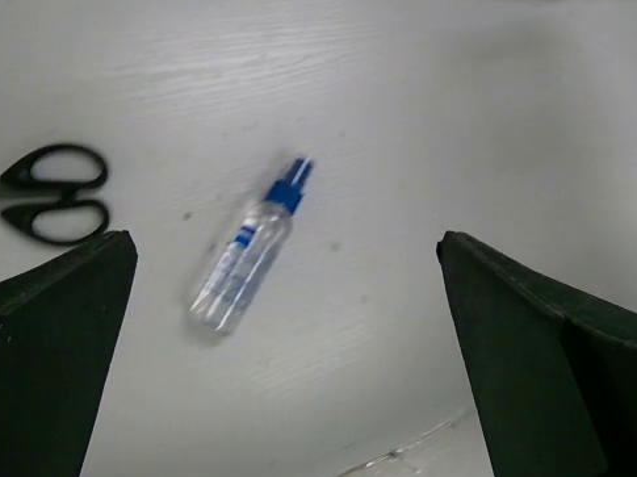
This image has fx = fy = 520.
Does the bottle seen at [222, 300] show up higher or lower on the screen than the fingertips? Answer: lower
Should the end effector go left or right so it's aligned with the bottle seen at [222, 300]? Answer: left
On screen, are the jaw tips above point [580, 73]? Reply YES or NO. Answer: NO
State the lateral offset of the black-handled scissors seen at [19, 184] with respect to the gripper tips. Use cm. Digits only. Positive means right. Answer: -16.6
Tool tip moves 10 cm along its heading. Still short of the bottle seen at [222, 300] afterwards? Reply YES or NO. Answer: NO
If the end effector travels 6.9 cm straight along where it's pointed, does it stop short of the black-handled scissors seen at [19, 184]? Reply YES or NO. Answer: YES
